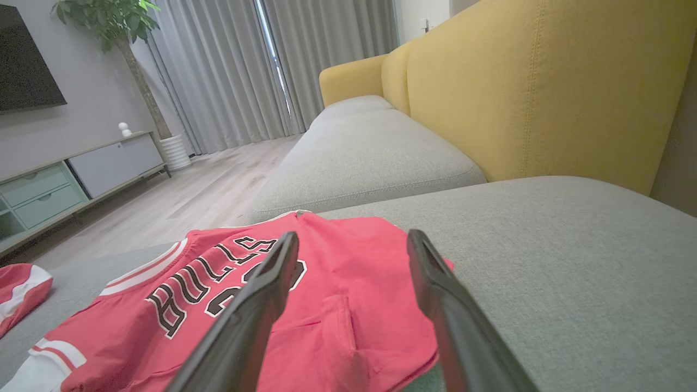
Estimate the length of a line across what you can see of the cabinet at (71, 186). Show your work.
Actual size ~ 35.8 cm
Opposite edges: (57, 159), (83, 208)
Size in pixels = sqrt((83 - 57)**2 + (208 - 159)**2) = 55 px
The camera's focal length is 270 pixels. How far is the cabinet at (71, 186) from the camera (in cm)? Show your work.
Depth = focal length * actual size / size in pixels = 270 * 35.8 / 55 = 175.7 cm
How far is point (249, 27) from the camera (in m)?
3.079
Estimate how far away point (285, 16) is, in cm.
302.4
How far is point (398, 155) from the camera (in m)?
0.650
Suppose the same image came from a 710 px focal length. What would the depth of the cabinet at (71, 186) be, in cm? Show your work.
Depth = focal length * actual size / size in pixels = 710 * 35.8 / 55 = 462.1 cm
